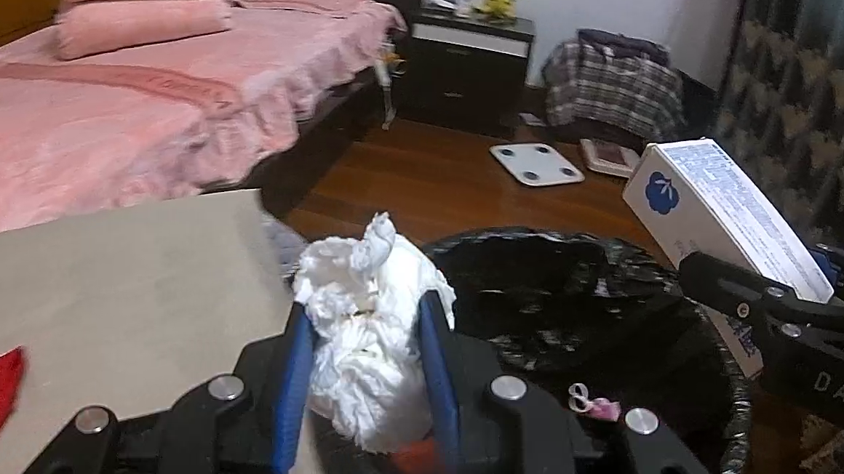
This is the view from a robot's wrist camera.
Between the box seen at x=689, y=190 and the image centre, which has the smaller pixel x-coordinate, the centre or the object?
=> The centre.
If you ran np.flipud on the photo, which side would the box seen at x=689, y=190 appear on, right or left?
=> Right.
